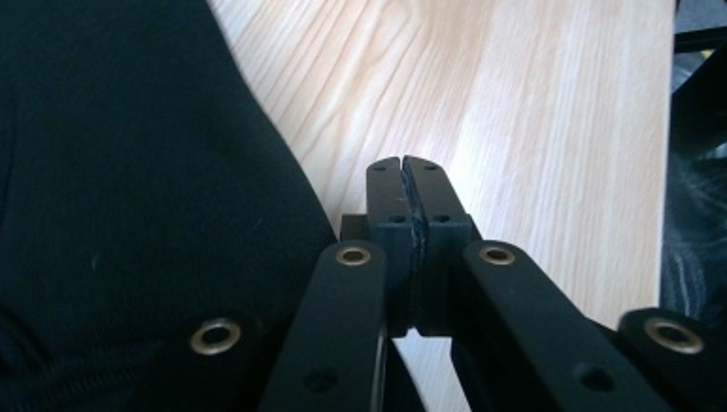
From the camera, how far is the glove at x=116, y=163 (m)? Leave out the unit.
0.094

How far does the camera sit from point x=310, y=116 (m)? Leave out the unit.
0.124

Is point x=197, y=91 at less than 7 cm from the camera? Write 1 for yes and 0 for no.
0

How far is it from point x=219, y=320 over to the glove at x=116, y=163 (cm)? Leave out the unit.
5.4

